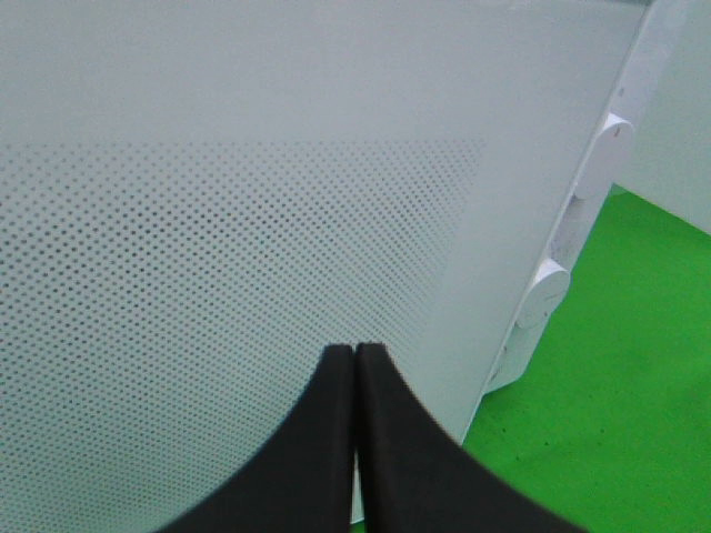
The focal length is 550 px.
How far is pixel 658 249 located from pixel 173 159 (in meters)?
0.493

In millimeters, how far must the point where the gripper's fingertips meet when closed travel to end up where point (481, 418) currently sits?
220

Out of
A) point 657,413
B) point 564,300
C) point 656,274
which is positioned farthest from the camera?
point 656,274

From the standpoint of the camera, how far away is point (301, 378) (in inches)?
7.60

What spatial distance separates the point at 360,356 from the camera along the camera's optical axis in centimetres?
10.9

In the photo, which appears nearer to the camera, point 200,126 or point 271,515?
point 271,515

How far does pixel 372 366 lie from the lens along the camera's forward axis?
0.340 feet

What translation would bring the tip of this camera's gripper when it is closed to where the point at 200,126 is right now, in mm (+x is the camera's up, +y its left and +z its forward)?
(61, 38, 16)

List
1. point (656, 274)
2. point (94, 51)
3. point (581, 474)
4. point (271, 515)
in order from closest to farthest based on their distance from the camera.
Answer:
point (271, 515) → point (94, 51) → point (581, 474) → point (656, 274)

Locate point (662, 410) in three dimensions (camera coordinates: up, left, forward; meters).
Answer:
(-0.104, -0.192, 0.343)

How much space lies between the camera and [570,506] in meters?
0.279

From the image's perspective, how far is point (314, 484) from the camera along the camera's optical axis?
0.224 feet

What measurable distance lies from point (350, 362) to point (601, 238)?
46.4 centimetres

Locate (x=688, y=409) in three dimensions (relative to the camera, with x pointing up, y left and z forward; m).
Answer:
(-0.105, -0.210, 0.346)

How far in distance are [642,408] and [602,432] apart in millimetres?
40

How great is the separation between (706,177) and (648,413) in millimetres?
319

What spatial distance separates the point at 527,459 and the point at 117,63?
277 mm

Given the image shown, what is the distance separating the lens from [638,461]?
30.8 cm

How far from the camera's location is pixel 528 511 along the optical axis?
0.201ft

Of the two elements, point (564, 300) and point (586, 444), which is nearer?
point (586, 444)

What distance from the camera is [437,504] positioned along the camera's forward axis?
0.207ft

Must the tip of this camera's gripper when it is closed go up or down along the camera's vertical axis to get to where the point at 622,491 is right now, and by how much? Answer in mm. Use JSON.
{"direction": "down", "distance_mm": 99}

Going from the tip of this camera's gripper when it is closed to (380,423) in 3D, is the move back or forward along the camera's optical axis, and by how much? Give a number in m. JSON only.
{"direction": "back", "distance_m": 0.036}

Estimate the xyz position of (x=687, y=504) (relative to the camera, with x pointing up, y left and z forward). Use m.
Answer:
(-0.138, -0.175, 0.290)

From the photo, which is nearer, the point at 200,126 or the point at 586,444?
the point at 200,126

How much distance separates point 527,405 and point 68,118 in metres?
0.293

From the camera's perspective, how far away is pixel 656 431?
12.92 inches
